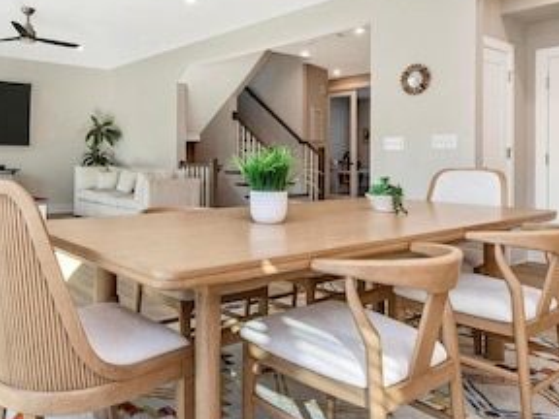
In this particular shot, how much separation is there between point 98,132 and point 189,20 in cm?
332

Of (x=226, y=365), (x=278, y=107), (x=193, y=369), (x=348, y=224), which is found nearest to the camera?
(x=193, y=369)

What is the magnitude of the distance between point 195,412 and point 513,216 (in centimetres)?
165

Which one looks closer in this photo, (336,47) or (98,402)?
(98,402)

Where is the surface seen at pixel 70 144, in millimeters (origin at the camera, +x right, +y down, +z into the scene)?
(-3714, -1150, 7928)

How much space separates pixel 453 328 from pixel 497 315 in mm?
518

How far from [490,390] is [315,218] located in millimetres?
1040

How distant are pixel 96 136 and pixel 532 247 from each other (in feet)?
24.4

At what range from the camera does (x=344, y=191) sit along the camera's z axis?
36.2ft

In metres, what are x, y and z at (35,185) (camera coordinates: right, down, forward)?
(-4.19, -0.41, 7.62)

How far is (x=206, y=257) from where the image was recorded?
4.09 ft

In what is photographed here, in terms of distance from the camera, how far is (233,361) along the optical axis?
97.5 inches

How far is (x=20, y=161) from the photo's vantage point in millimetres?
7382

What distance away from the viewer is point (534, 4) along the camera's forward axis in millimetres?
4583

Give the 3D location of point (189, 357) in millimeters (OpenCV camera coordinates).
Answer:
(-277, 421, 1427)

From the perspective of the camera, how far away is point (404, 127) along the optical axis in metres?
4.46

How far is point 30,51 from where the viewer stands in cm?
687

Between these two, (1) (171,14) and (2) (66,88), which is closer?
(1) (171,14)

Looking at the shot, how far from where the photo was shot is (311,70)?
29.8 ft

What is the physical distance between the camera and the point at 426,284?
4.37 ft

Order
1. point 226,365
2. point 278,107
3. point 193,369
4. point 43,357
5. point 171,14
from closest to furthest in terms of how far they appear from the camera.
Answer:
point 43,357, point 193,369, point 226,365, point 171,14, point 278,107

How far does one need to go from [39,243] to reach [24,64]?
7631 millimetres

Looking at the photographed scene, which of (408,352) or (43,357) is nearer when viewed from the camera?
(43,357)
